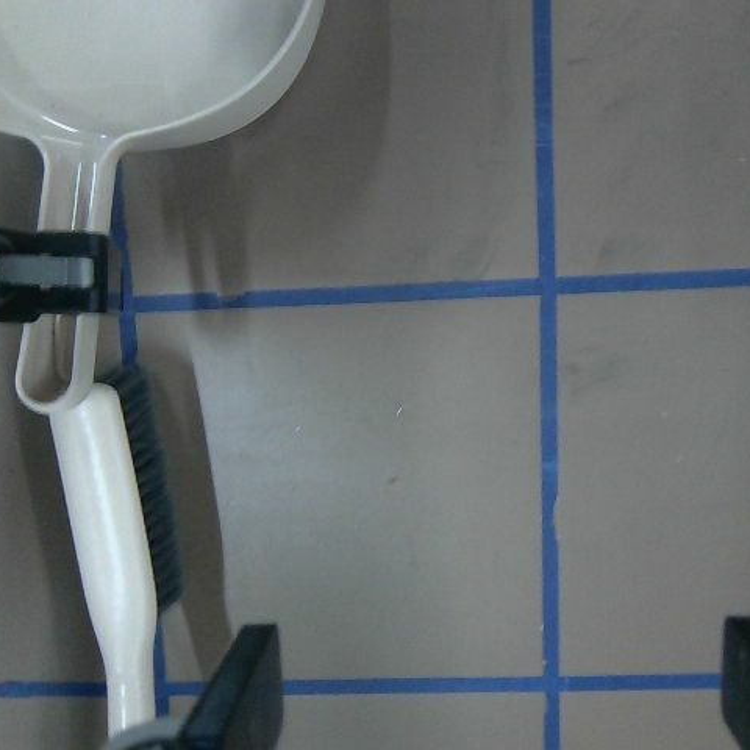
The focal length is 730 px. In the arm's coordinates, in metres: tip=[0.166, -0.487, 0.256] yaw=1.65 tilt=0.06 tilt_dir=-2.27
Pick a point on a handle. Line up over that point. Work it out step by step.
Handle: pixel (89, 430)
Going straight down, the gripper lands at: (489, 447)
Offset right in the picture ≈ -0.206 m
Offset up in the picture ≈ 0.021 m
Picture right, in the arm's axes = (cos(yaw), sin(yaw)) = (cos(1.65), sin(1.65)) = (-0.079, 0.997)
Picture up, in the arm's axes = (-sin(yaw), cos(yaw)) = (-0.997, -0.079)
Move = offset right × picture right + offset up × picture up = -0.206 × (-0.079, 0.997) + 0.021 × (-0.997, -0.079) = (-0.005, -0.207) m
New position = tip + move = (0.166, -0.487) + (-0.005, -0.207) = (0.161, -0.694) m
Length of the move = √((-0.005)² + (-0.207)²) = 0.207 m
Lined up before the move (within 0.02 m)? 0.207 ≥ 0.02, so no
